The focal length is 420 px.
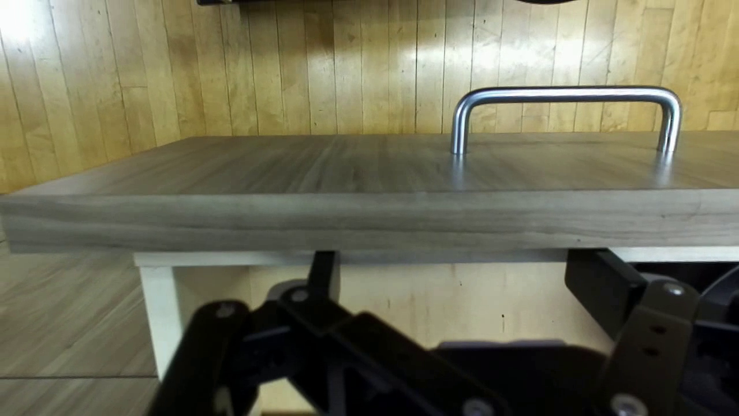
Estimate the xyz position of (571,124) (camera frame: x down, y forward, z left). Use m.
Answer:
(-0.179, 0.905, -0.424)

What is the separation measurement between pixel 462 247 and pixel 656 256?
64mm

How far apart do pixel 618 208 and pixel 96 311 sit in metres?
0.477

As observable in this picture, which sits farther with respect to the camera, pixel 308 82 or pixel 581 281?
pixel 308 82

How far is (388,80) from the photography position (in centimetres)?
90.6

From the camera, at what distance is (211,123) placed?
37.45 inches

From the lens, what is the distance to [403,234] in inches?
5.50

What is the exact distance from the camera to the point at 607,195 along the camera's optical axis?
0.441ft

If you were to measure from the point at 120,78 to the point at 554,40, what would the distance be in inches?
36.77

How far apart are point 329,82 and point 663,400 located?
0.909 meters

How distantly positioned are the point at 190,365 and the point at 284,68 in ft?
2.969

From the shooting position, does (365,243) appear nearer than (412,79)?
Yes

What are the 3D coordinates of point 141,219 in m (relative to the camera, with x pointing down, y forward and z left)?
(0.004, 0.143, 0.078)

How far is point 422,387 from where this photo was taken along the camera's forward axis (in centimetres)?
7.4

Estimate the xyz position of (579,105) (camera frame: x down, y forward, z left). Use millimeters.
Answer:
(-217, 894, -437)

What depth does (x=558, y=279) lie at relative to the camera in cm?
26.9

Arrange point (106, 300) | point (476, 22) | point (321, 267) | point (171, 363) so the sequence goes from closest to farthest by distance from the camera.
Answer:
point (171, 363) < point (321, 267) < point (106, 300) < point (476, 22)

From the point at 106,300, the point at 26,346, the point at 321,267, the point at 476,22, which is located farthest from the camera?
the point at 476,22

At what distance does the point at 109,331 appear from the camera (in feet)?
1.296

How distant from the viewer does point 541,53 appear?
2.862 ft

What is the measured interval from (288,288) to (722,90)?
1114 mm

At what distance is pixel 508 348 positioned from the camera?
9.6 centimetres

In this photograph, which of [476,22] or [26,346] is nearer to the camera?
[26,346]
